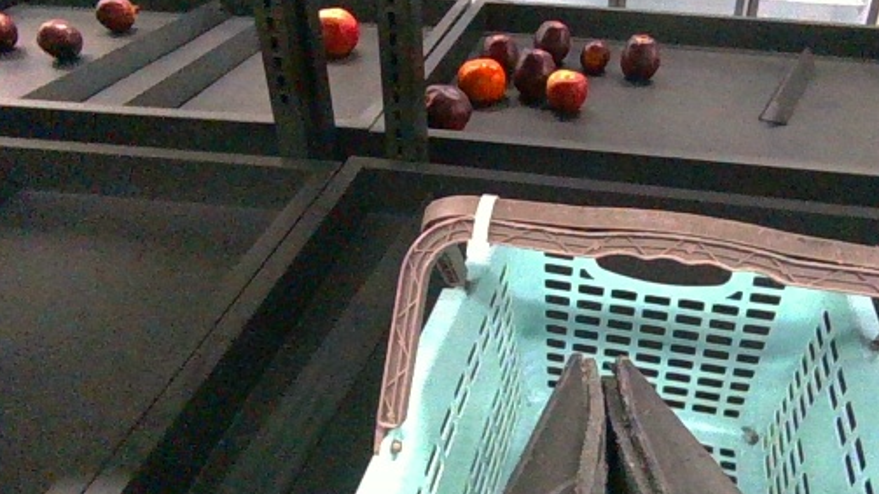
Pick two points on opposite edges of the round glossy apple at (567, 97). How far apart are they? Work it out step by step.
True span ≈ 7.5 cm
Edges: (567, 70), (567, 114)
Span in the image = 114 − 70 = 44 px
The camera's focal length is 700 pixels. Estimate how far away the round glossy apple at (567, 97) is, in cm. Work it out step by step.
Depth = focal length × true span / span in the image = 700 × 7.5 / 44 = 119.3 cm
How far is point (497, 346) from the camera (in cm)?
53.2
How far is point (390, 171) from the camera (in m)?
0.891
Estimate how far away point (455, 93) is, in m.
1.115
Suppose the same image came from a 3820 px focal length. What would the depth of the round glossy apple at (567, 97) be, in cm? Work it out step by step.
Depth = focal length × true span / span in the image = 3820 × 7.5 / 44 = 651.1 cm
